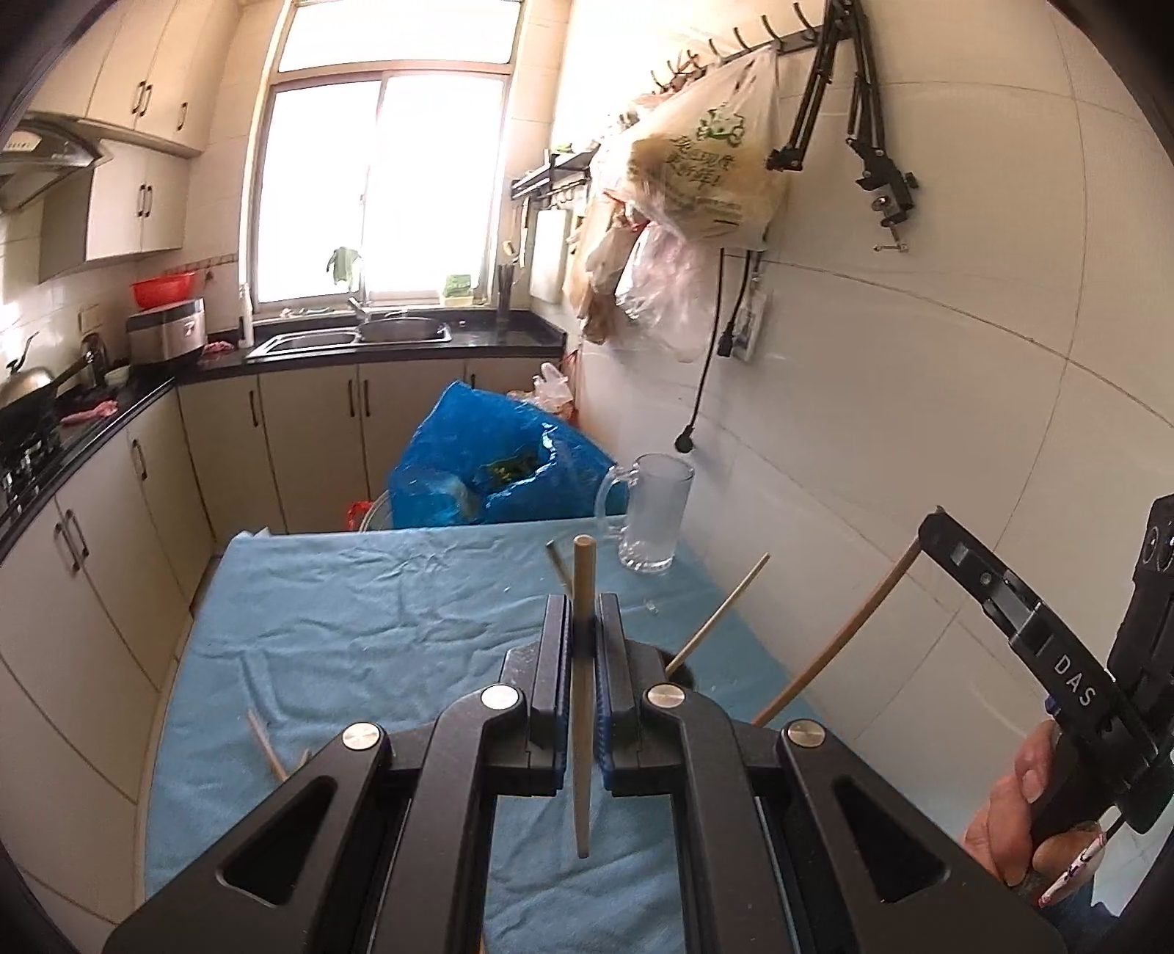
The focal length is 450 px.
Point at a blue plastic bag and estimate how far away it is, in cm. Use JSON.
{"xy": [486, 459], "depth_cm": 92.6}
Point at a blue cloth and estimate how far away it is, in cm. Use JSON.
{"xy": [323, 634], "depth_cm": 43.7}
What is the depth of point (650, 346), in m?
0.965
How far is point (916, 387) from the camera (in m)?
0.396
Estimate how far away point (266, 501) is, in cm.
139.8
